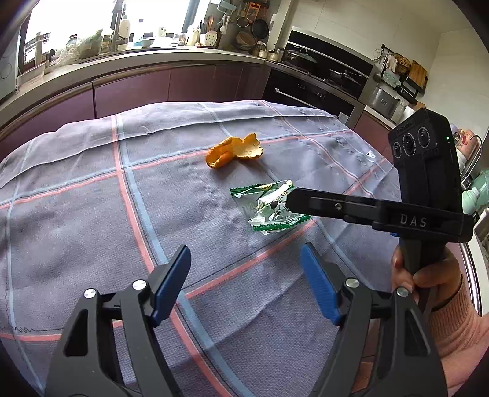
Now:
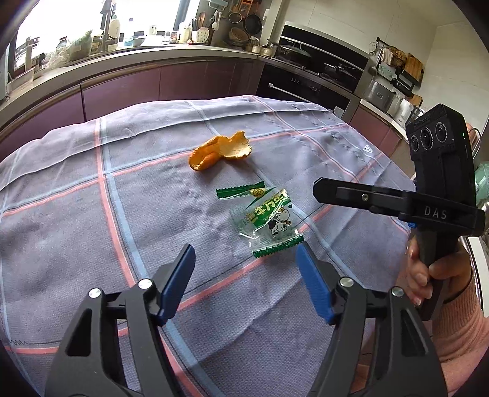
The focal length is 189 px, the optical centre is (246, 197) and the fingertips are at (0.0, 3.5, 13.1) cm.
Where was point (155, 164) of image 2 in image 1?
[172, 160]
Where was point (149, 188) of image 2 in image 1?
[167, 182]
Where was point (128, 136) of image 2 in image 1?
[145, 133]
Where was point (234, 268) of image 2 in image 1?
[249, 257]
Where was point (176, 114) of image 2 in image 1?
[190, 114]
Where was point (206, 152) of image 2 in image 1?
[220, 151]
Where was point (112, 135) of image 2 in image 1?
[129, 132]
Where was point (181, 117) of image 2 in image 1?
[195, 118]
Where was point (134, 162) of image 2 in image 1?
[152, 158]
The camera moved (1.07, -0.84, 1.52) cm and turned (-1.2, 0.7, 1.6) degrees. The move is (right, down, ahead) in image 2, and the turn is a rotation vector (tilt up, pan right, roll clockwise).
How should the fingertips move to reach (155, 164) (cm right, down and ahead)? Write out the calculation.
Same point in image 1: (172, 160)
Lens distortion: too large to triangulate
Estimated depth ~ 19.2 cm
Right of the camera ~ -10.2 cm
Down from the camera ~ -3.7 cm
From the fingertips = (right, down, depth) - fingertips = (-10.2, -3.7, 19.2) - (0.0, 3.5, 13.1) = (-10.2, -7.2, 6.1) cm
Is that point where the fingertips would close? no
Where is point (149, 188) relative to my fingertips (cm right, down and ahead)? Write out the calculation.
Same point in image 1: (167, 182)
Lens distortion: too large to triangulate
Estimated depth ~ 16.8 cm
Right of the camera ~ -9.5 cm
Down from the camera ~ -0.8 cm
From the fingertips = (right, down, depth) - fingertips = (-9.5, -0.8, 16.8) - (0.0, 3.5, 13.1) = (-9.5, -4.3, 3.7) cm
Is that point where the fingertips would close? no
